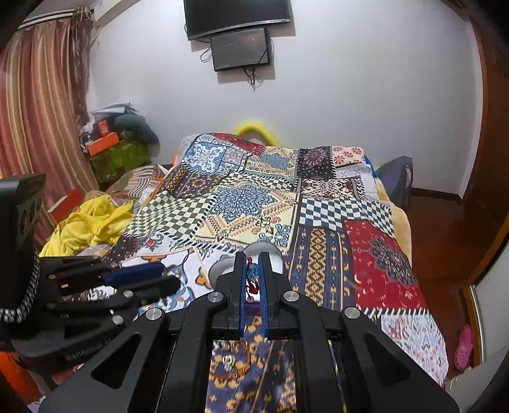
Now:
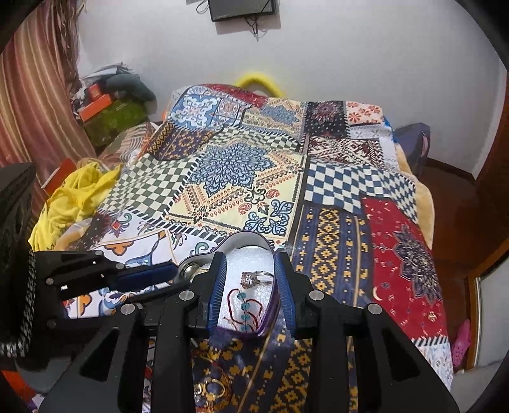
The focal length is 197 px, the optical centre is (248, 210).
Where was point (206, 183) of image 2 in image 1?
[225, 214]
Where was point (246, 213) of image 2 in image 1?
[257, 233]
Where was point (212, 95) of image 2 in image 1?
[219, 143]
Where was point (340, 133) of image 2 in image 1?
[328, 174]
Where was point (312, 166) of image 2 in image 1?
[304, 200]
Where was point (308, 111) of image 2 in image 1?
[300, 157]
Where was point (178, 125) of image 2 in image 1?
[191, 168]
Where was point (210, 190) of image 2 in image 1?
[228, 219]
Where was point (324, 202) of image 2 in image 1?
[313, 224]
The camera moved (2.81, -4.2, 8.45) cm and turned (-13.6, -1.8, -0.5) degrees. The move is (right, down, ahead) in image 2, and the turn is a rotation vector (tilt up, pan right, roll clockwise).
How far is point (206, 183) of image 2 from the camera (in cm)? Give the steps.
In image 1: (225, 214)
Lens distortion: small
Without the rotation = (225, 214) rotated by (13.6, 1.8, 0.5) degrees = (231, 166)
Shift in x = 231 − 206 = 25 px
Pixels from centre = 231 − 248 = -17 px
Depth = (focal length × move right − pixels from centre × move ahead) ÷ shift = (197 × 2.81 − (-17) × 8.45) ÷ 25 = (553.57 − (-143.65)) ÷ 25 = 697.22 ÷ 25 = 27.9 cm
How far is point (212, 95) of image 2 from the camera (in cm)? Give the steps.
In image 1: (219, 143)
Lens distortion: too large to triangulate
Depth by eye ≈ 52.8 cm
